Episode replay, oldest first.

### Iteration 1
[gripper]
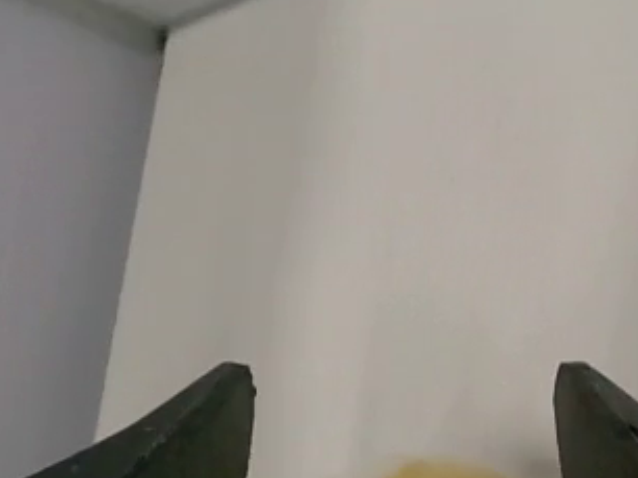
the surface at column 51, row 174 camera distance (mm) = 899

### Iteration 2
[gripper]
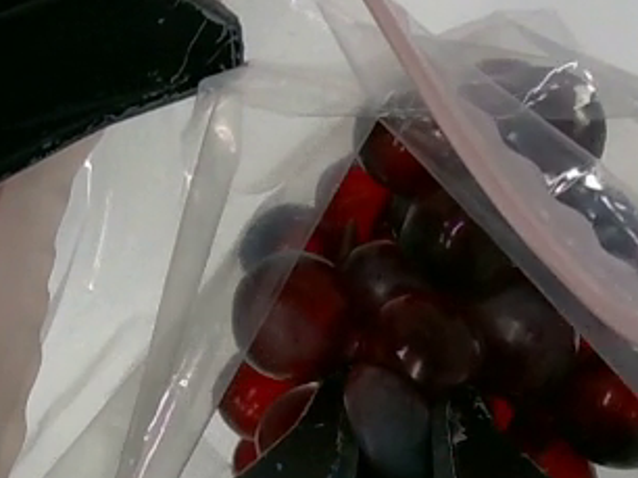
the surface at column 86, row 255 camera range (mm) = 402
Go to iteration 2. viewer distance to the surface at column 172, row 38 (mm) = 146
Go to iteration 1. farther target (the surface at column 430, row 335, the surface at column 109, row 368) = surface at column 109, row 368
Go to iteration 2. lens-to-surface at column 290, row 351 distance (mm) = 127
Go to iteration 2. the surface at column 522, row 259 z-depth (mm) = 127
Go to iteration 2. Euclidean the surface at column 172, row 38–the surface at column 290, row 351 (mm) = 59
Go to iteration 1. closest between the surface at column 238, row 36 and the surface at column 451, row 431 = surface at column 451, row 431
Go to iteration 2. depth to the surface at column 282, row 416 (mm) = 127
